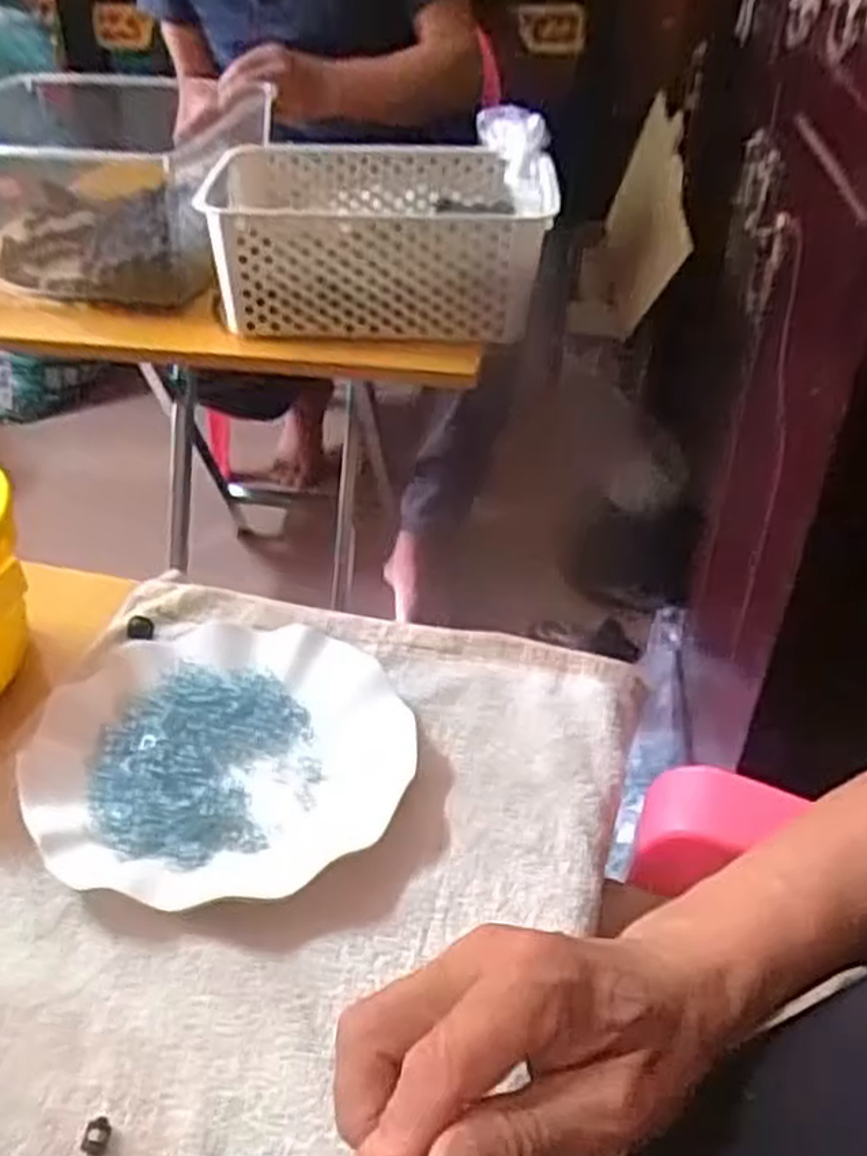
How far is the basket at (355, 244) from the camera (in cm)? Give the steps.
Endpoints: (198, 199), (558, 210)
Real size ≈ 34.1 cm
Size in the image = √((558 - 198)² + (210 - 199)²) = 360 px
Focal length ≈ 990 px
Distance = focal length × real size / size in the image = 990 × 34.1 / 360 = 93.8 cm
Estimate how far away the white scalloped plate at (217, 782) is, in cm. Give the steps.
Endpoints: (14, 770), (417, 770)
Real size ≈ 19.9 cm
Size in the image = 417 - 14 = 403 px
Distance = focal length × real size / size in the image = 990 × 19.9 / 403 = 48.9 cm
